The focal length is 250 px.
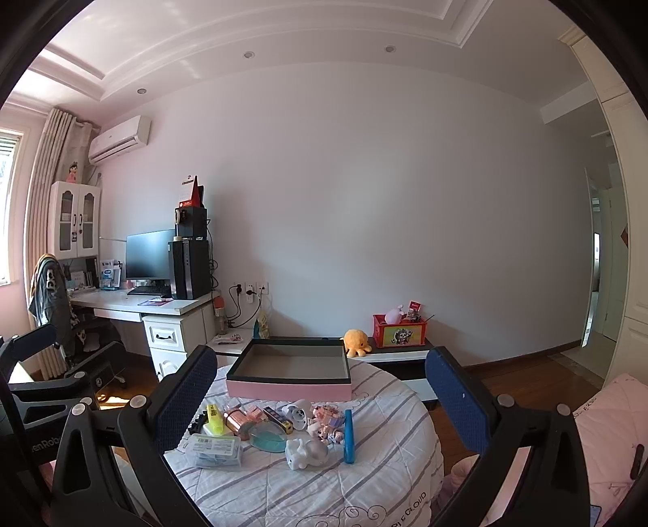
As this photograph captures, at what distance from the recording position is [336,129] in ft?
5.183

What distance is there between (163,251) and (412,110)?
84.81 inches

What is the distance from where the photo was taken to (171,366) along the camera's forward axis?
123.5 centimetres

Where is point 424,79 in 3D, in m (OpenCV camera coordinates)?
(0.901, -1.695, 1.483)

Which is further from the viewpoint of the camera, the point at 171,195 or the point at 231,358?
the point at 171,195

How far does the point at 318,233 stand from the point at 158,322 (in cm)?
116.1

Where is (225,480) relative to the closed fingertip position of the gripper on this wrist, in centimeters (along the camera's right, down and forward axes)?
(-14.1, 26.5, 13.3)

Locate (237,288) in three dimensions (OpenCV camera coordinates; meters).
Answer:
(-0.576, 0.075, 1.701)

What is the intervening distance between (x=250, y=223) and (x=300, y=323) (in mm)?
775

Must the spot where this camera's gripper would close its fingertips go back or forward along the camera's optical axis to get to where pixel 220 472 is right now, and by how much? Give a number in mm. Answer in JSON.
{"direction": "forward", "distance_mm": 146}

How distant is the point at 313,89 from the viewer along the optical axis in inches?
60.85

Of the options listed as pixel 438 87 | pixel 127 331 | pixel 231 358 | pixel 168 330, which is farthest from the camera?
pixel 127 331

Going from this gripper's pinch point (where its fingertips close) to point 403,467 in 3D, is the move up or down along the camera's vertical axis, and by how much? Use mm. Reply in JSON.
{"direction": "down", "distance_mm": 259}

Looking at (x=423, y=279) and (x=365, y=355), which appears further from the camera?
(x=423, y=279)

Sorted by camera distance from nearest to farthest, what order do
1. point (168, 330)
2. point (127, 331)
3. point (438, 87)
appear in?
point (168, 330)
point (438, 87)
point (127, 331)

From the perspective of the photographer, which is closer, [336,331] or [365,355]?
[365,355]

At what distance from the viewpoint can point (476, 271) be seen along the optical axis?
5.389 ft

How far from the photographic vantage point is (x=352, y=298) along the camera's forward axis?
1.691 metres

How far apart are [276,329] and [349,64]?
222.4 cm

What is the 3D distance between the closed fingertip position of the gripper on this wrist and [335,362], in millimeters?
600

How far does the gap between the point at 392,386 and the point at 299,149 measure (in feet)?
5.281

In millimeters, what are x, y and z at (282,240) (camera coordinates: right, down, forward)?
(-248, -252, 1667)

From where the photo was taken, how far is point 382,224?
163.7cm

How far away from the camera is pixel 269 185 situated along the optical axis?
163.4cm

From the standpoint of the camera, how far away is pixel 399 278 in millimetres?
1668

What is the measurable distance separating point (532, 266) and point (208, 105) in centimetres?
312.5

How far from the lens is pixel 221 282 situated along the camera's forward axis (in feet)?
5.611
